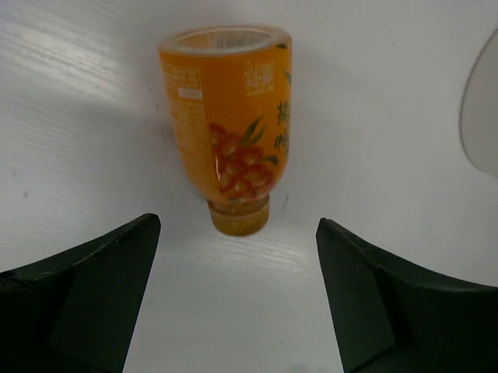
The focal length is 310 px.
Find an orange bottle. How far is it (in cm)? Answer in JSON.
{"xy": [227, 73], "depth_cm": 12.6}
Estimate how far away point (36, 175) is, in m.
0.181
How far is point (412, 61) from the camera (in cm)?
23.1
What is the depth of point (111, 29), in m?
0.166
